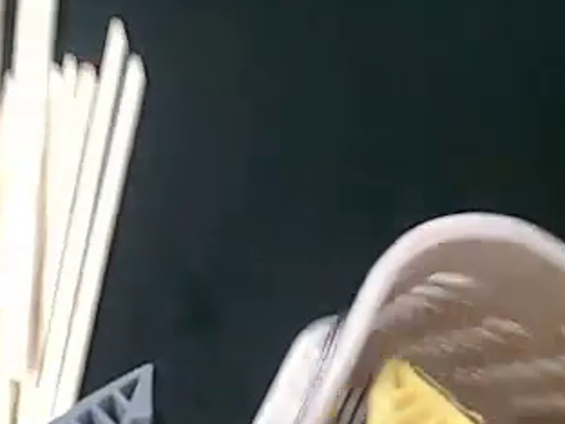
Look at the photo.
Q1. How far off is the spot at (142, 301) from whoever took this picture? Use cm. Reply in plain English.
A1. Estimated at 26.7cm.

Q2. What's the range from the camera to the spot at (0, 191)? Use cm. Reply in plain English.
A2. It's 27.1cm away.

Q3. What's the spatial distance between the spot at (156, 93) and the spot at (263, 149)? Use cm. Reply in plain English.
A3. Estimated: 4.2cm.

